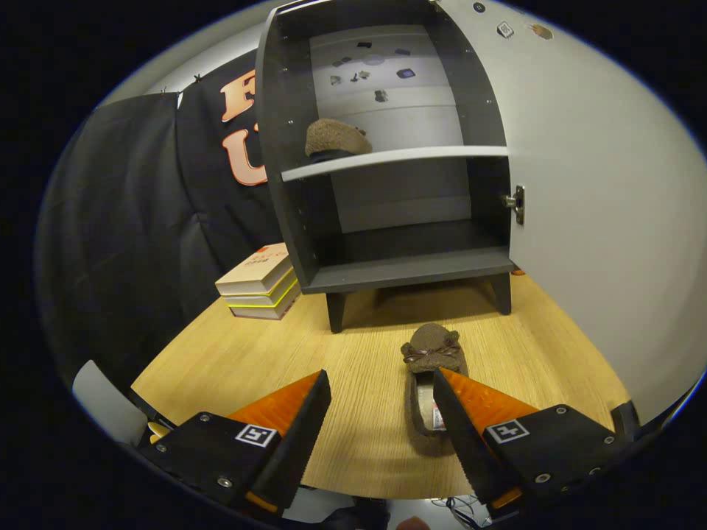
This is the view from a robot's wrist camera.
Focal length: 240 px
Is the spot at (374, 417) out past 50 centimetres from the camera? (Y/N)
N
